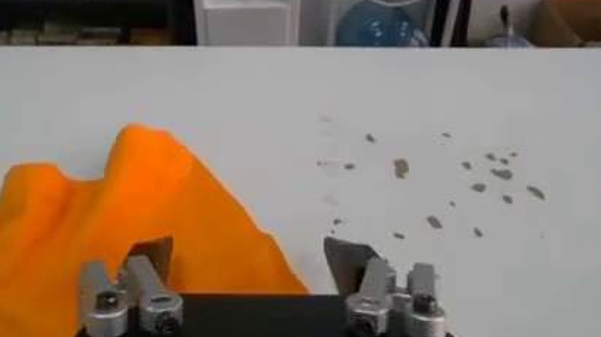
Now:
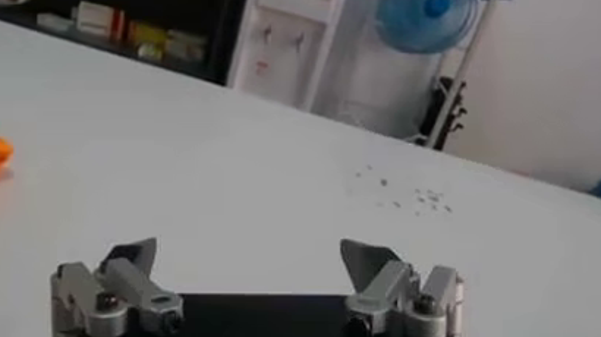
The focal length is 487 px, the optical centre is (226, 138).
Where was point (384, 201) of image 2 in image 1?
[411, 217]
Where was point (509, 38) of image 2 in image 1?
out of view
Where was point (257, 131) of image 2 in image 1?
[166, 127]
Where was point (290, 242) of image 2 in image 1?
out of view
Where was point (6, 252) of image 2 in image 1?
out of view
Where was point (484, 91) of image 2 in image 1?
out of view
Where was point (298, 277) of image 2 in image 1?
out of view
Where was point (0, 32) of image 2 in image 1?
out of view
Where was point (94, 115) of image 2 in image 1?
out of view
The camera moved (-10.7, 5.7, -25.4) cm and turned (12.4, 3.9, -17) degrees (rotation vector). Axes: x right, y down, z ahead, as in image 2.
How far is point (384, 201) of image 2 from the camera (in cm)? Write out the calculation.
Match in image 1: (411, 217)
Lens distortion: small
Without the rotation = (411, 217) rotated by (-12.4, -3.9, 17) degrees = (338, 376)
Parallax in y = 376 - 201 = 175 px
Pixels from centre = 376 - 138 = 238 px
Depth = (focal length * move down - pixels from centre * move ahead) / parallax = (487 * 5.7 - 238 * (-25.4)) / 175 = (2775.9 - (-6045.2)) / 175 = 8821.1 / 175 = 50.4 cm
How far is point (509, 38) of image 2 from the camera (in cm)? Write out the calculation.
Match in image 1: out of view, so can't triangulate
Estimated depth: about 176.6 cm
